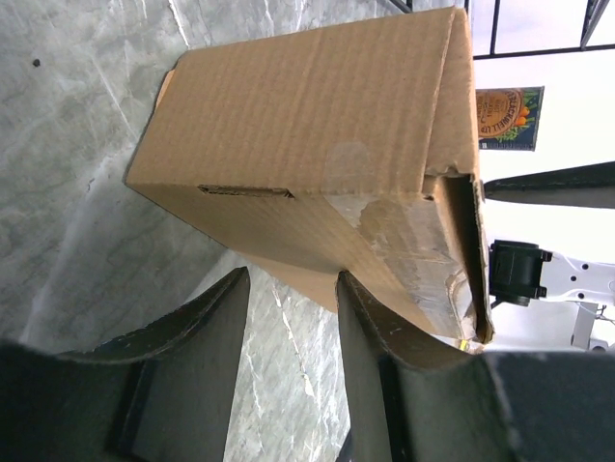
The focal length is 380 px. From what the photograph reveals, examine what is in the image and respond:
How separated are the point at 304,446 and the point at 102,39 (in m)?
0.27

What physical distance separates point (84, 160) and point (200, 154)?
0.03 m

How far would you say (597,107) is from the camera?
61.9 cm

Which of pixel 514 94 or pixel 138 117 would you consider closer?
pixel 138 117

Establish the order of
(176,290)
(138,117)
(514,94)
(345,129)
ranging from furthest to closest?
1. (514,94)
2. (176,290)
3. (138,117)
4. (345,129)

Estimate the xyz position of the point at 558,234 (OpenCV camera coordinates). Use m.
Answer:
(0.534, 0.007, 0.797)

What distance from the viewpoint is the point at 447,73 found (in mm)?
83

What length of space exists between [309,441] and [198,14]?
0.883 feet

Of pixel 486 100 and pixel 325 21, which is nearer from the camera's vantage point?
pixel 325 21

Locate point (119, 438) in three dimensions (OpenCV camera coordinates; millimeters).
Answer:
(-28, 31, 56)

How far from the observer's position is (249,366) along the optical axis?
19.3 centimetres

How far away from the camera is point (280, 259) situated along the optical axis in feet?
0.52

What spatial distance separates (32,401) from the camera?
0.126 ft

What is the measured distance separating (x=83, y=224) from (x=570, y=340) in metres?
1.23

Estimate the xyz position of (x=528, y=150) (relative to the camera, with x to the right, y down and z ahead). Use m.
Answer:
(0.261, -0.095, 0.443)

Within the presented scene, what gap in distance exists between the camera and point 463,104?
0.08 m

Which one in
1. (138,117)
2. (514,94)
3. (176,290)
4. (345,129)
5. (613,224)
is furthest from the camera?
(613,224)

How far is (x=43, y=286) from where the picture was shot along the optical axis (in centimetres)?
10.3

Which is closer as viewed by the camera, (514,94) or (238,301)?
(238,301)

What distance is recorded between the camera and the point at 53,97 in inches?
3.89

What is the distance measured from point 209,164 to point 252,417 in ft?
0.50

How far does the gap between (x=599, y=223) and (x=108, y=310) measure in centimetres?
90.5

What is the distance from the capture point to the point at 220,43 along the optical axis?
0.15 m
